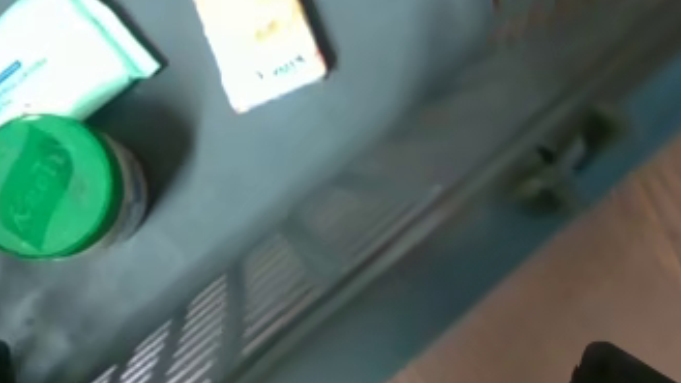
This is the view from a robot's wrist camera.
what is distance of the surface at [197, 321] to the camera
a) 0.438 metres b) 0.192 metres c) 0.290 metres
c)

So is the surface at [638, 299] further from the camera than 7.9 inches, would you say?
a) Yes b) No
a)

